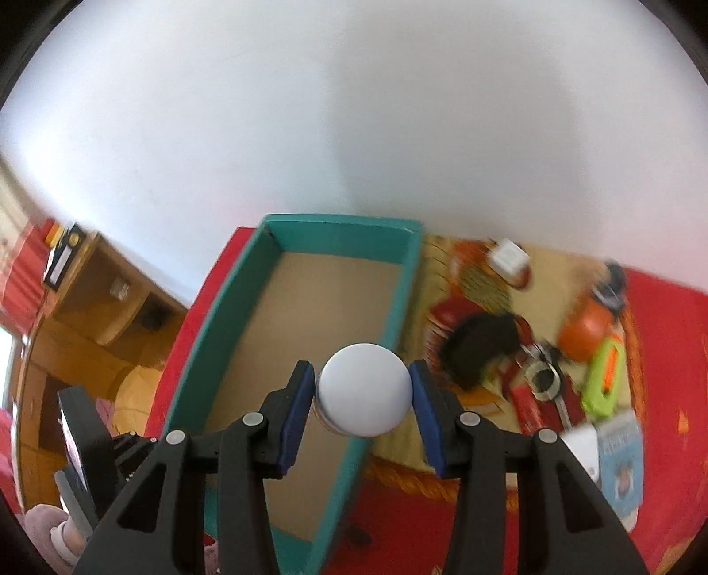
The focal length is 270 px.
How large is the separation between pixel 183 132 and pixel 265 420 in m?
0.319

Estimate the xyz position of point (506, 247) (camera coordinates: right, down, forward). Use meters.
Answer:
(0.153, -0.052, 0.247)

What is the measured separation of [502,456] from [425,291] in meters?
0.217

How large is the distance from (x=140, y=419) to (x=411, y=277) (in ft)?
5.691

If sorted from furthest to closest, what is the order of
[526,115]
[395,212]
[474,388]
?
1. [395,212]
2. [474,388]
3. [526,115]

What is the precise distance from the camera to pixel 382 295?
0.278 m

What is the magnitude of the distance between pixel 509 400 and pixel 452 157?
0.213m

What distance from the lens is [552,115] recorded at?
13.5cm

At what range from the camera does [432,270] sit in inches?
10.91

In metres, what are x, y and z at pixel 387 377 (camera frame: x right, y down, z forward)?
(0.012, 0.032, 0.104)

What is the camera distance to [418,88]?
155 mm

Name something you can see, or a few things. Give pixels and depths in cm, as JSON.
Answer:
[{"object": "white jar", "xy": [364, 389], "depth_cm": 10.1}, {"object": "black case", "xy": [480, 350], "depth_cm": 19.3}, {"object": "teal box", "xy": [401, 305], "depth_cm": 20.7}]

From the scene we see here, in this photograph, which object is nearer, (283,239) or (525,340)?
(525,340)

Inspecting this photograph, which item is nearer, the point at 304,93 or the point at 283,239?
the point at 304,93

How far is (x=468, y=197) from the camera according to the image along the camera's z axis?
0.231 m

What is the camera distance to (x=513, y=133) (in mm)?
163

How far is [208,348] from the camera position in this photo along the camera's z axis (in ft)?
0.824

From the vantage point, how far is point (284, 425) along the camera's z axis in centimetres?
7.7
